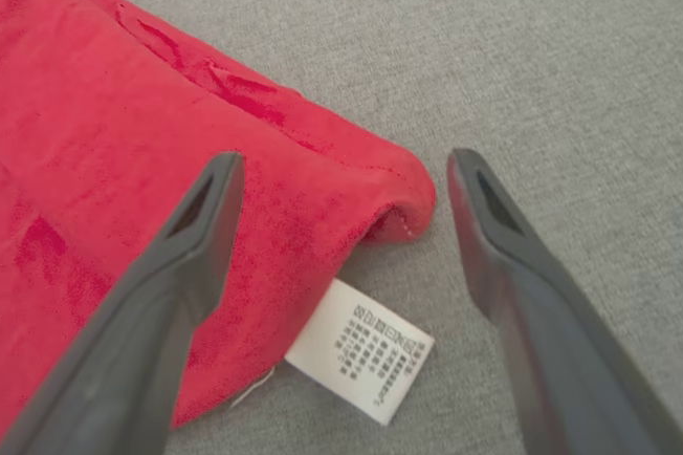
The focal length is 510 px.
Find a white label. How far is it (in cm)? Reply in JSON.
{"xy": [359, 349], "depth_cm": 13.7}
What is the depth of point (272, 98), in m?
0.196
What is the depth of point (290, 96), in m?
0.196
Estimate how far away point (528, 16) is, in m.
0.206
